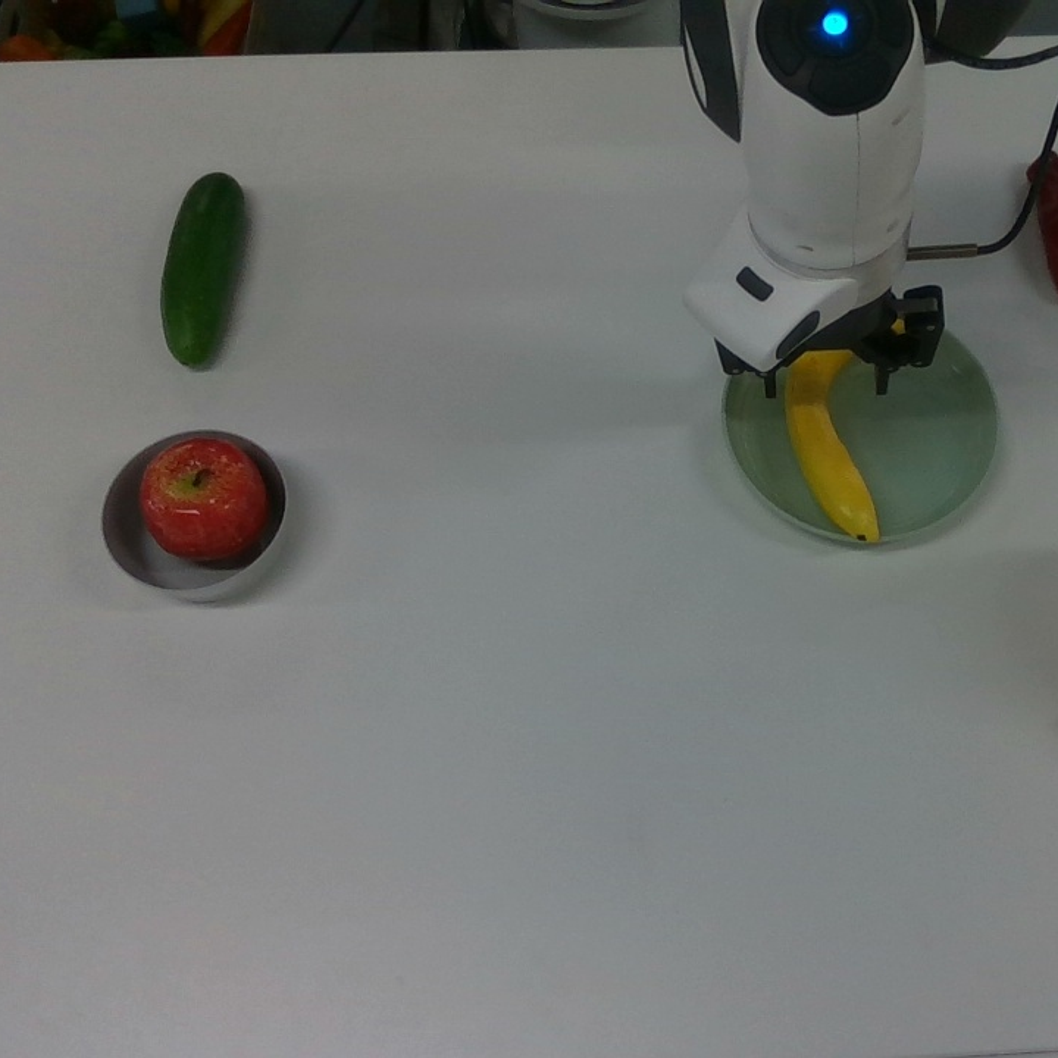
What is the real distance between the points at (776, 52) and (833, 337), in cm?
21.8
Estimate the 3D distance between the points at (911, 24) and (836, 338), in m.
0.217
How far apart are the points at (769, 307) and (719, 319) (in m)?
0.027
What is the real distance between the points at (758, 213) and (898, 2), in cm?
13.4
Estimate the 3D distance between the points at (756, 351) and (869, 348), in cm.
14.6
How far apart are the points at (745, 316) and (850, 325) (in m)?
0.081
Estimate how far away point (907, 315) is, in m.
0.796
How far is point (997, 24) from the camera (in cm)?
64.8
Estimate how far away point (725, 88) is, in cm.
62.9
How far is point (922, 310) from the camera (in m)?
0.794
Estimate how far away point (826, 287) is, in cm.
67.8
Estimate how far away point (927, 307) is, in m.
0.794
